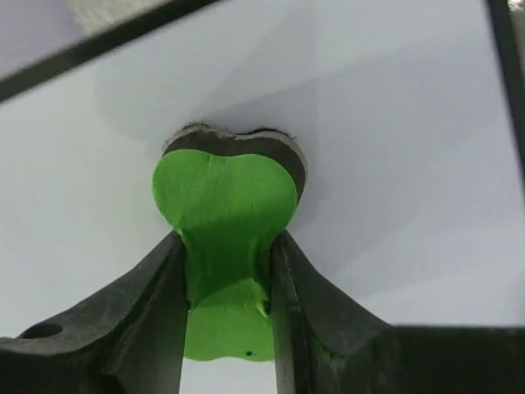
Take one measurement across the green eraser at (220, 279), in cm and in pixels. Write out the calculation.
Physical size ≈ 6.7 cm
Opposite edges: (215, 358), (232, 134)
Size in pixels = √((232 − 215)² + (358 − 134)²) = 225 px
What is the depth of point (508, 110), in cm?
13.9
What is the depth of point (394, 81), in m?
0.136
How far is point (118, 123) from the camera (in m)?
0.140
